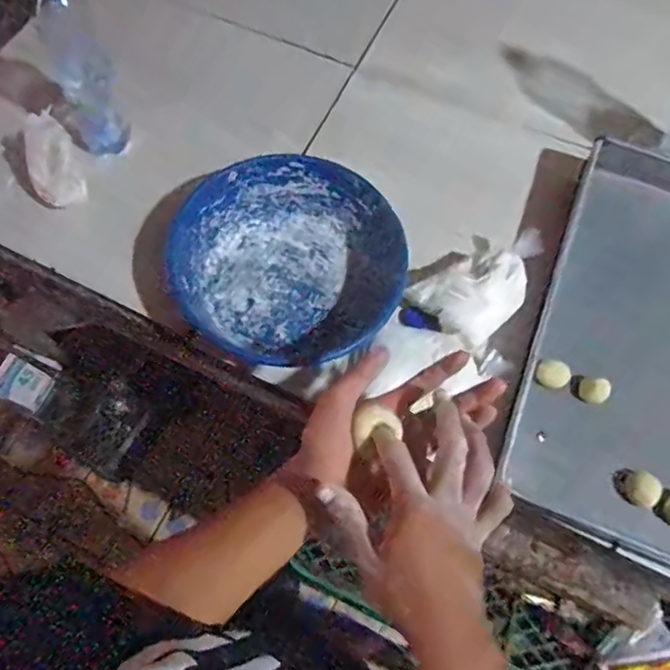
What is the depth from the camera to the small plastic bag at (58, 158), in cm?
66.8
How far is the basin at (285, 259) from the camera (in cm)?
63.0
